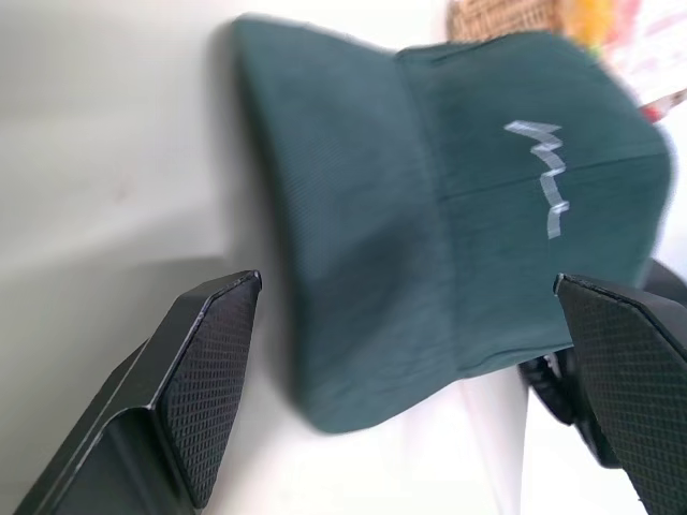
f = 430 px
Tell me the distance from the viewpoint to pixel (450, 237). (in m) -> 0.143 metres, roughly.
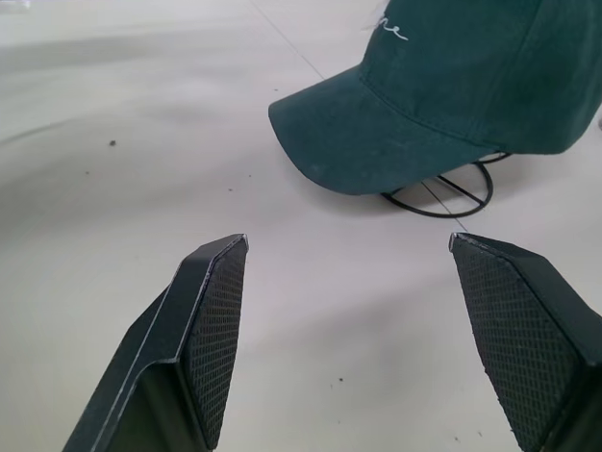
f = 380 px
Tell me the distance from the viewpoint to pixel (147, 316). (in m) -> 0.065 metres, roughly.
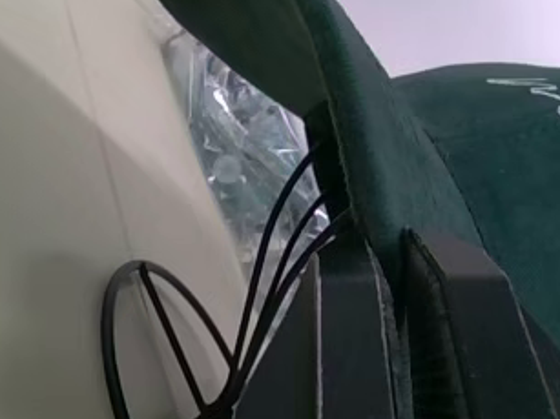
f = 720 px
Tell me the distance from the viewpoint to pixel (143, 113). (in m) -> 0.431 metres, roughly.
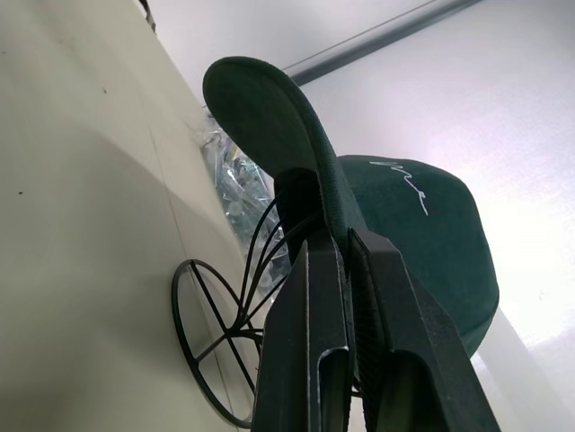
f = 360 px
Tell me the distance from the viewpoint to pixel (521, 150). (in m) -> 0.908 metres, roughly.
